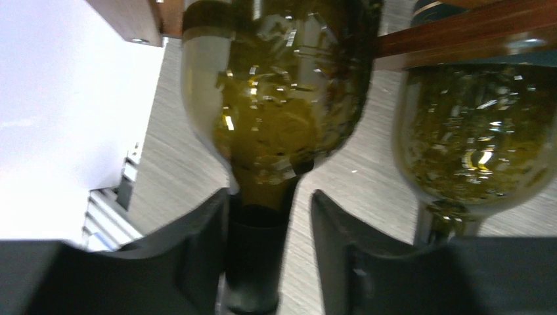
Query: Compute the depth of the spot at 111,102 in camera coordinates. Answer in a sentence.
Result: The z-distance from the camera to the spot at 111,102 is 414 millimetres.
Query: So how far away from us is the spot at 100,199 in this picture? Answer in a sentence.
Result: The distance between the lens and the spot at 100,199 is 458 millimetres.
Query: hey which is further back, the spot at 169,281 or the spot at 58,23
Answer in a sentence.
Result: Comparing how far the spot at 169,281 and the spot at 58,23 are from the camera, the farther is the spot at 58,23.
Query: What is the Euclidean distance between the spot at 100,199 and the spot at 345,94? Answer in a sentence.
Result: The Euclidean distance from the spot at 100,199 to the spot at 345,94 measures 482 millimetres.
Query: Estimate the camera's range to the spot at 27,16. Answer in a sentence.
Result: In camera coordinates, the spot at 27,16 has a depth of 301 millimetres.
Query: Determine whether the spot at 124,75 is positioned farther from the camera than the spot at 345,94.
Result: Yes.
